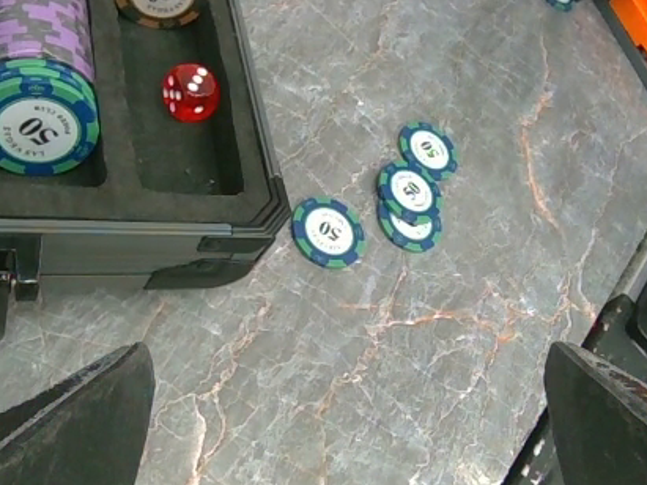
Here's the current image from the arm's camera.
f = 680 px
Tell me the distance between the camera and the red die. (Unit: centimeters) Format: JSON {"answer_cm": 28}
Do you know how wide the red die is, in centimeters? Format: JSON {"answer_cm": 2}
